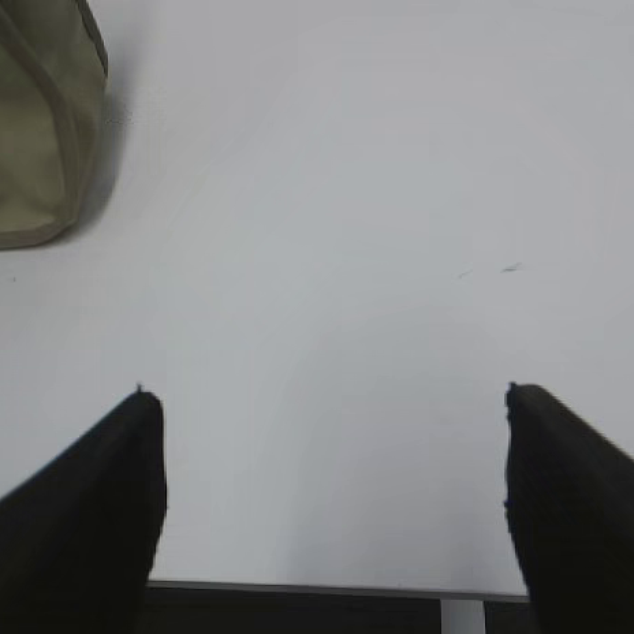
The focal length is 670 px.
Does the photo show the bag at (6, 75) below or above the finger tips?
The bag at (6, 75) appears above the finger tips in the photo.
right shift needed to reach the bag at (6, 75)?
nope
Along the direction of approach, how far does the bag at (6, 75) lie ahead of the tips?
Approx. 27.4 cm.
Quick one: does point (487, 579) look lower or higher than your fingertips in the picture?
Point (487, 579) is lower in the picture.
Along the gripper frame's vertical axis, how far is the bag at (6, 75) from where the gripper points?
Approximately 3.5 cm up.
